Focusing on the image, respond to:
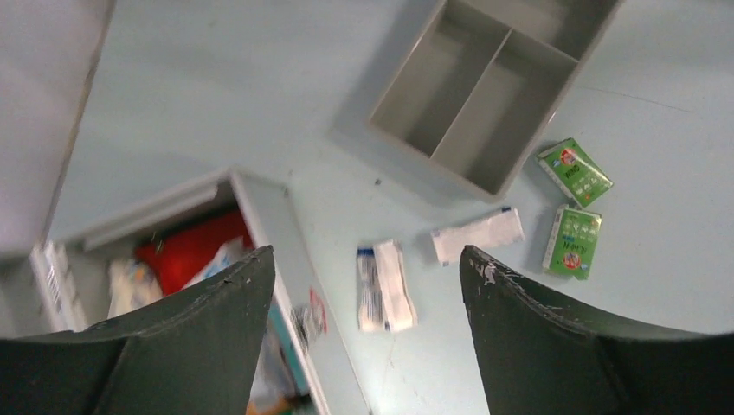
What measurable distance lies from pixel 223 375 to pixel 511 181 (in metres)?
0.301

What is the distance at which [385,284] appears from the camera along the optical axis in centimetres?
35.2

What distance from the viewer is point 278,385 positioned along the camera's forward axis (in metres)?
0.309

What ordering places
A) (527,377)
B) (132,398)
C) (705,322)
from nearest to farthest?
1. (132,398)
2. (527,377)
3. (705,322)

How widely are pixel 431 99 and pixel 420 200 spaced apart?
0.101 meters

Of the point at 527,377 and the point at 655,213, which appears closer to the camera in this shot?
the point at 527,377

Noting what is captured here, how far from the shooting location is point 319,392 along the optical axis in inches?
9.97

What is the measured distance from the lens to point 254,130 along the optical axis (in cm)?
38.8

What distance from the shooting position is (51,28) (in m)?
0.363

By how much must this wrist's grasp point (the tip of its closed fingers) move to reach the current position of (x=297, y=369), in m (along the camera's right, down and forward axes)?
(-0.059, 0.116, 0.160)

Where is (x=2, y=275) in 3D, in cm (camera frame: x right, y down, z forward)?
(-26.9, 4.9, 27.1)

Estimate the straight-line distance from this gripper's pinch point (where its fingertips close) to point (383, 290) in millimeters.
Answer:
212

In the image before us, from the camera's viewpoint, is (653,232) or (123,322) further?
(653,232)

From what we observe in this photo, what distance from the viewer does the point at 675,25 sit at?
0.352 metres

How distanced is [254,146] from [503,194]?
9.93 inches

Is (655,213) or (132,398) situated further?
(655,213)

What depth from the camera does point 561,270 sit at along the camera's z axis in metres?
0.334

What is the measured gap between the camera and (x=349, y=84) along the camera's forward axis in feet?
1.249

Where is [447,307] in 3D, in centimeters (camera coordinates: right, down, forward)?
(7.4, 9.6, 35.8)

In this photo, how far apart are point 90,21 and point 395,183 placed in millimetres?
373

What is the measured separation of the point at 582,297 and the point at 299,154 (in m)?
0.307

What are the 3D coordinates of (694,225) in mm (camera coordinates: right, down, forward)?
(300, 16, 340)

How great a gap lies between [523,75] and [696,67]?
15.8cm

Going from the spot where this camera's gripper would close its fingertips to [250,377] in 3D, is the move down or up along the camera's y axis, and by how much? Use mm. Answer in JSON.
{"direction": "down", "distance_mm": 35}

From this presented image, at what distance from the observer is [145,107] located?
15.85 inches

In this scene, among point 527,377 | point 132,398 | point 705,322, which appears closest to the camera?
point 132,398

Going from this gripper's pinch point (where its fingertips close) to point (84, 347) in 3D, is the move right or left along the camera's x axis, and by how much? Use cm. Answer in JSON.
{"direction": "left", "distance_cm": 3.8}
